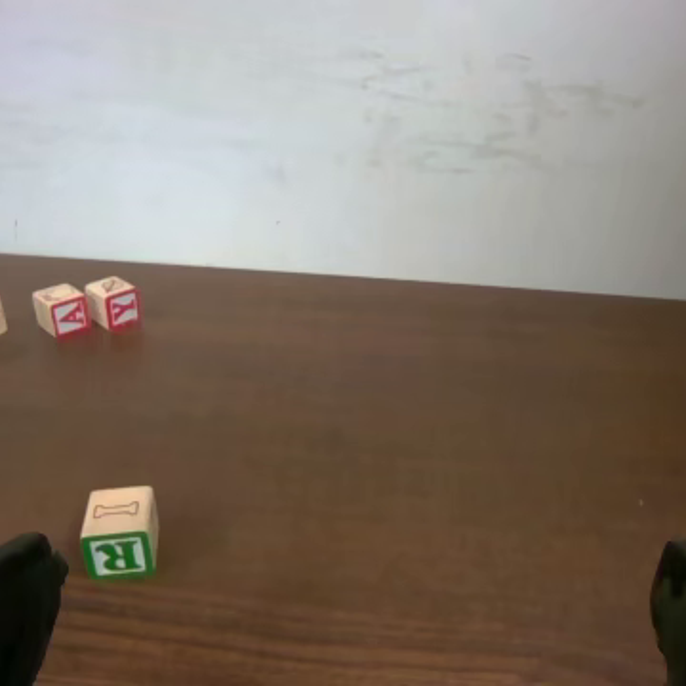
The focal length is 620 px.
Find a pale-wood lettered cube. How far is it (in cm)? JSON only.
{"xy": [119, 536], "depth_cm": 28.0}
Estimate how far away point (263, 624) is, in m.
0.277
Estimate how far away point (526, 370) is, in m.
0.484
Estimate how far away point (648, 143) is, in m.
0.552
